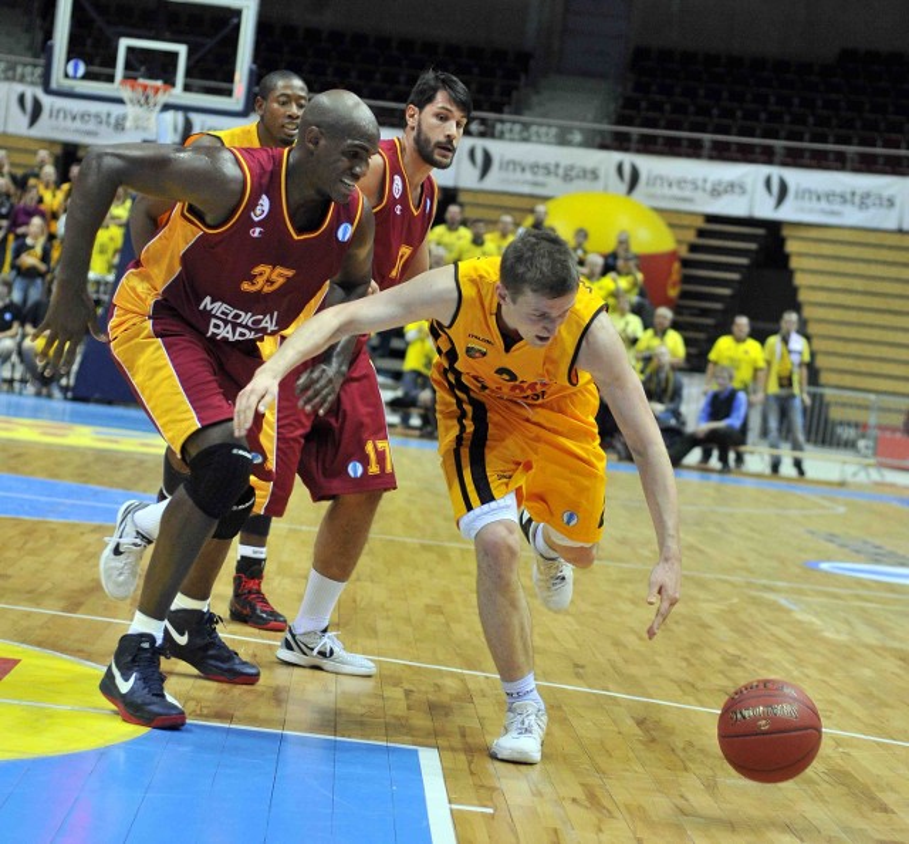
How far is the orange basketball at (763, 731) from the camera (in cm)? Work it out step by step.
Endpoints: (716, 731), (822, 731)
Actual span ≈ 30.2 cm
Apparent span = 822 - 716 = 106 px
Focal length ≈ 1370 px
Depth = focal length × actual span / apparent span = 1370 × 30.2 / 106 = 390.3 cm
